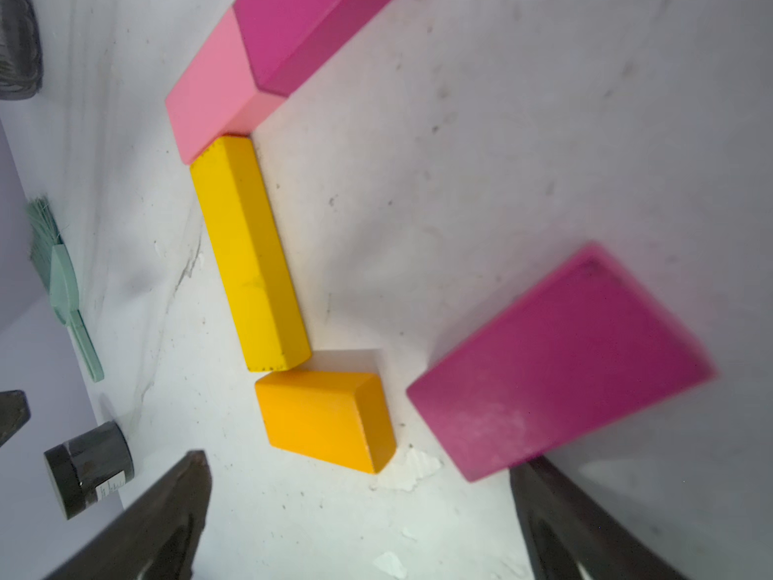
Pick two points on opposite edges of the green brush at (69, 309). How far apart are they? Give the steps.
True span ≈ 20.2 cm
Edge pixels: (28, 203), (98, 381)
Span in pixels = √((98 − 28)² + (381 − 203)²) = 191 px
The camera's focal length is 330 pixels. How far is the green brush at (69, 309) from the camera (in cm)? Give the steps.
Depth = focal length × true span ÷ span in pixels = 330 × 20.2 ÷ 191 = 34.9 cm
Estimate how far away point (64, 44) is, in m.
0.249
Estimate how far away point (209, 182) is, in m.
0.140
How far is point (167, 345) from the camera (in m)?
0.241
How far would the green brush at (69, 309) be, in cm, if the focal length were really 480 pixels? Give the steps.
Depth = focal length × true span ÷ span in pixels = 480 × 20.2 ÷ 191 = 50.8 cm
